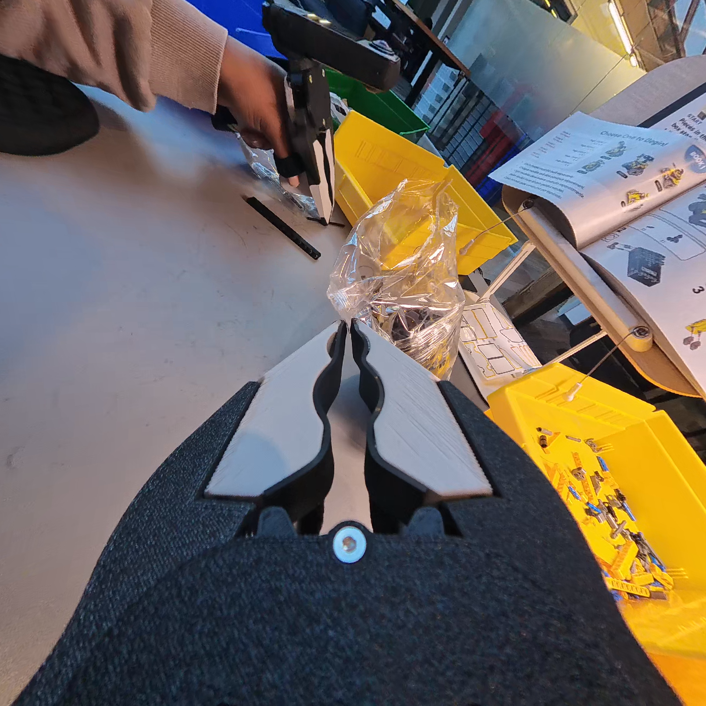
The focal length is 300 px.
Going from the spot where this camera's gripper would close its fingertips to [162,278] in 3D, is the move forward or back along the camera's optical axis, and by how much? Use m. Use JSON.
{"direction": "forward", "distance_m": 0.082}

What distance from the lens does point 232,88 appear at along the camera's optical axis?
0.943 ft

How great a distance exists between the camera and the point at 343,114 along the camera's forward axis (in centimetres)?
55.0

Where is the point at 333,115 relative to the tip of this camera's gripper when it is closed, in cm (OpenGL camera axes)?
(-3.4, 39.9, -36.3)

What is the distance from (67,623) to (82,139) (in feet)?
1.156

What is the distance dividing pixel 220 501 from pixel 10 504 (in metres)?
0.149

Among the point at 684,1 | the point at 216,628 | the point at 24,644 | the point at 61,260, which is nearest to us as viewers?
the point at 216,628

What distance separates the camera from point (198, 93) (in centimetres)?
28.5

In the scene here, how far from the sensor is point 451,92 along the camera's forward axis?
4.940 m

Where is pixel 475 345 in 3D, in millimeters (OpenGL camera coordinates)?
(177, 11, -428)

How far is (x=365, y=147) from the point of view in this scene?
45.9 cm

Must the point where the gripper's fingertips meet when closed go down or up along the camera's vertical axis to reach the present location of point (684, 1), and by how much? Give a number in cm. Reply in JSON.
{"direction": "up", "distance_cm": 331.9}

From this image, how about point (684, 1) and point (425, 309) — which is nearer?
point (425, 309)

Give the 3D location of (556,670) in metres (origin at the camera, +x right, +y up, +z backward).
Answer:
(0.027, -0.042, -0.039)

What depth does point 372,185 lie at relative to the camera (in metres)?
0.525

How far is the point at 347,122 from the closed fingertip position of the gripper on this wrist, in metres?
0.405

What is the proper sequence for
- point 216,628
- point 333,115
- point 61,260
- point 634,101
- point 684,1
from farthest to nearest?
point 684,1 → point 333,115 → point 634,101 → point 61,260 → point 216,628

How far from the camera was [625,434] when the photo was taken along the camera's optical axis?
438 millimetres

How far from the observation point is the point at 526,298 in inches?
95.72

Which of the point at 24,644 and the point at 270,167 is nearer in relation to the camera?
the point at 24,644

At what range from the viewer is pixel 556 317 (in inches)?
129.16

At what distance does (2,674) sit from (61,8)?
398mm

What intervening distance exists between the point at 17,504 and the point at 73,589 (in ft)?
0.152

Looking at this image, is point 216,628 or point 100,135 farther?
point 100,135

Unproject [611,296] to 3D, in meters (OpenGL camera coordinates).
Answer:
(0.259, 0.057, -0.297)

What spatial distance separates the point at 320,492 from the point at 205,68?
14.82 inches

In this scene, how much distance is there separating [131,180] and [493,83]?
5735 mm
